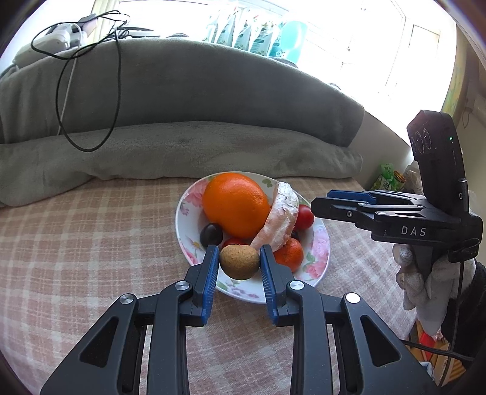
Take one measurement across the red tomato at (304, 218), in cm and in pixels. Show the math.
Actual span ≈ 3.0 cm
Edge pixels: (302, 230), (308, 206)
Span in pixels = √((308 − 302)² + (230 − 206)²) = 25 px
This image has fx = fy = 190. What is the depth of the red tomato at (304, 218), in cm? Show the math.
Distance from the camera = focal length × actual span ÷ span in pixels = 190 × 3.0 ÷ 25 = 22.8 cm
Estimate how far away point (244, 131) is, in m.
0.287
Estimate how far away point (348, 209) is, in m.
0.137
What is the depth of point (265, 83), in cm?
25.6
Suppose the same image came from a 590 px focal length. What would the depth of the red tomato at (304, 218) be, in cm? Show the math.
Distance from the camera = focal length × actual span ÷ span in pixels = 590 × 3.0 ÷ 25 = 70.8 cm
